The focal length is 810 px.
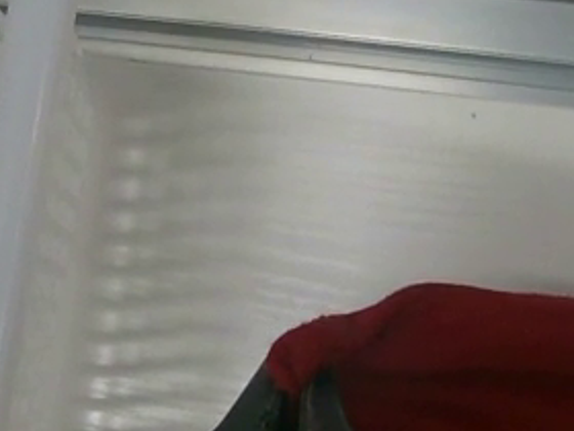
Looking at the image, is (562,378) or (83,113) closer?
(562,378)

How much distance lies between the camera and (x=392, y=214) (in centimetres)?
25.0

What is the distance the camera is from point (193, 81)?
0.267 metres

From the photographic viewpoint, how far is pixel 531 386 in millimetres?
212

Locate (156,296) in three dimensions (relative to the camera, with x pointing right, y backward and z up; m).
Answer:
(-0.041, -0.256, -0.026)

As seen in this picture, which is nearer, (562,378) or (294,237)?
(562,378)

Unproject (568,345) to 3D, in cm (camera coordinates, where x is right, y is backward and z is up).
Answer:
(7.6, -21.0, -3.5)

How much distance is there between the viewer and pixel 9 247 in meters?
0.151

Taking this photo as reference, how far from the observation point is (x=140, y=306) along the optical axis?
256 mm

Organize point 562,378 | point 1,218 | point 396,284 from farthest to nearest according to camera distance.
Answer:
point 396,284, point 562,378, point 1,218

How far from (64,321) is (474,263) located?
5.09 inches

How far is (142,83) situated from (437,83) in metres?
0.095

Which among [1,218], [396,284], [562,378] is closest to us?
[1,218]

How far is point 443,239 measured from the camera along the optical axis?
0.246m

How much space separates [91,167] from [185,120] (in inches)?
1.34

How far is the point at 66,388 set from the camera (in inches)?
10.01

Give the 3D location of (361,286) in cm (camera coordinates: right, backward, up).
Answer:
(2.3, -24.7, -2.2)

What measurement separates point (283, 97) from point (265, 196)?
1.27 inches

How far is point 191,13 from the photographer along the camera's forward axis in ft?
0.893

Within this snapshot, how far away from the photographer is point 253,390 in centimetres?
12.5

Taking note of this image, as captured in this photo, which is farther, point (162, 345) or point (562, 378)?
point (162, 345)

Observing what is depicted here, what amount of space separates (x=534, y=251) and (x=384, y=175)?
5.1 centimetres

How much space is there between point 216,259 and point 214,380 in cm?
3.8
